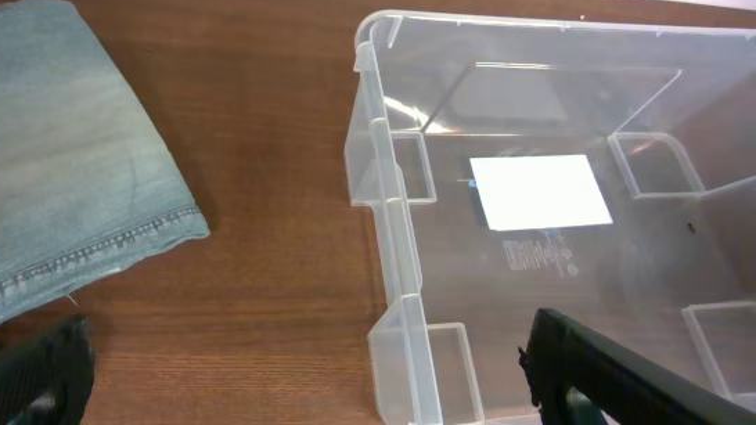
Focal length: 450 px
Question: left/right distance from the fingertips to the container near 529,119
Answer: 20.1 centimetres right

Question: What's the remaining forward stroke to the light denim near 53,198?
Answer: 19.8 centimetres

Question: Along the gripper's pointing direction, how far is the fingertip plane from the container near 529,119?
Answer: 32.9 centimetres

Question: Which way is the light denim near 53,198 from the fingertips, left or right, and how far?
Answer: 17.9 centimetres left

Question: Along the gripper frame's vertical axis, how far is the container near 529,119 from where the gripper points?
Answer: 6.3 centimetres down

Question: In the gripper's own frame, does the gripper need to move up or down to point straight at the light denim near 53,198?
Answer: down

